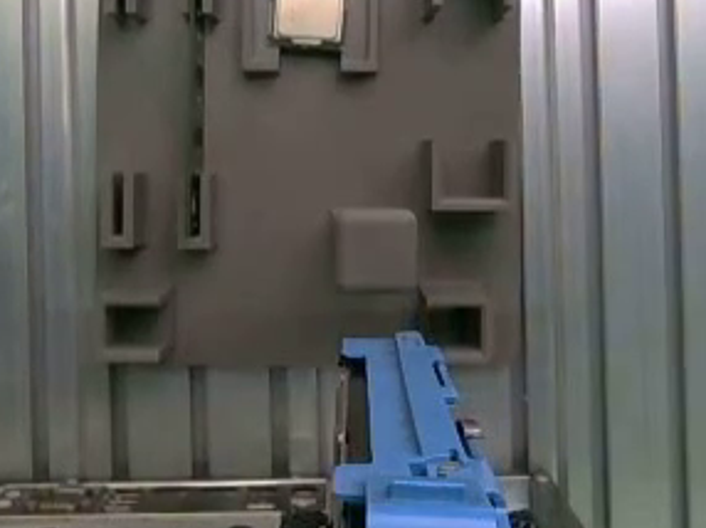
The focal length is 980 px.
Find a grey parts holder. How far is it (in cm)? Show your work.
Pixel: (309, 82)
Endpoints: (99, 144), (519, 144)
Size in the image = 519 - 99 = 420 px
Physical size ≈ 20.1 cm
Depth = focal length × physical size / size in the image = 980 × 20.1 / 420 = 46.9 cm
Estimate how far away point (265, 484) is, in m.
0.469
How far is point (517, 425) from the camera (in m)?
0.482
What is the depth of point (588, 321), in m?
0.484
